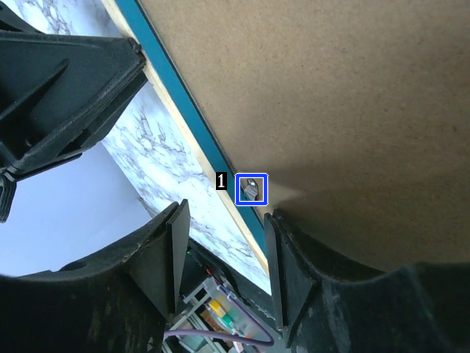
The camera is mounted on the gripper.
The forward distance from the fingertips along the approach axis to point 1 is 1.1 centimetres.
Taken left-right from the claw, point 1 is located 1.3 centimetres right.
